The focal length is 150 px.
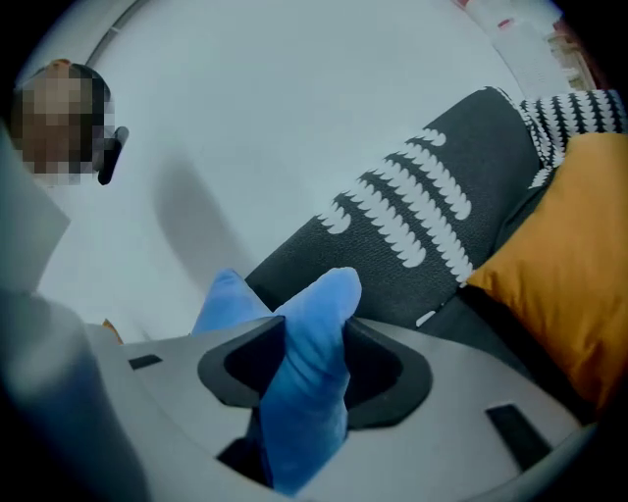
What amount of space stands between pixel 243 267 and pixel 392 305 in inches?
12.28

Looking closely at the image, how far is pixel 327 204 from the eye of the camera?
27.2cm

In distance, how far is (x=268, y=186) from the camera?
0.27 m

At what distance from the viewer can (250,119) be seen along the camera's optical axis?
8.81 inches

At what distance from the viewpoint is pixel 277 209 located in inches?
10.90

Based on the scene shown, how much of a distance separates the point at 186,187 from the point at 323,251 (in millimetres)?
335

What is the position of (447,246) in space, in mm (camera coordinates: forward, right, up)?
(206, 228, 3)

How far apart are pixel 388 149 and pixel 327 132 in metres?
0.12

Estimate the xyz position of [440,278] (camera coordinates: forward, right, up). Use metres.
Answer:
(0.214, 0.219, -0.054)

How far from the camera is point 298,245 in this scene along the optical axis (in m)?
0.27

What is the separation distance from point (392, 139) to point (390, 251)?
225 mm

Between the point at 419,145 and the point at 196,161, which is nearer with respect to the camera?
the point at 419,145

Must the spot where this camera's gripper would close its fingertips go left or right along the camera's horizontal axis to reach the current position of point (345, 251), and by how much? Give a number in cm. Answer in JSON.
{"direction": "right", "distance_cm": 5.6}

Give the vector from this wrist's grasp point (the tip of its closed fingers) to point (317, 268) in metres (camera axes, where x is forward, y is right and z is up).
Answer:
(0.147, 0.009, 0.019)

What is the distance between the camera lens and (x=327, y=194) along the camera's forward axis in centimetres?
27.0

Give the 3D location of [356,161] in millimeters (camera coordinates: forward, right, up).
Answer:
(252, 77, 165)

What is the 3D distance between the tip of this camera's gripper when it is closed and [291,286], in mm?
165

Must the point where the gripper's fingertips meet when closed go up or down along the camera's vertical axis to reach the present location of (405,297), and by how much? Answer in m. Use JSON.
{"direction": "down", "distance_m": 0.033}

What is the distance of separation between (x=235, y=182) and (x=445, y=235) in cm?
40.3

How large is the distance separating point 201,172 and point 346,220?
0.32 metres

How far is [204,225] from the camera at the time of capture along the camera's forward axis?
0.28 metres

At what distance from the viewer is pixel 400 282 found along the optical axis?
22.8 centimetres

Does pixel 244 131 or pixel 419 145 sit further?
pixel 244 131

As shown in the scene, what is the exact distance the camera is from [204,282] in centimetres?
32.3
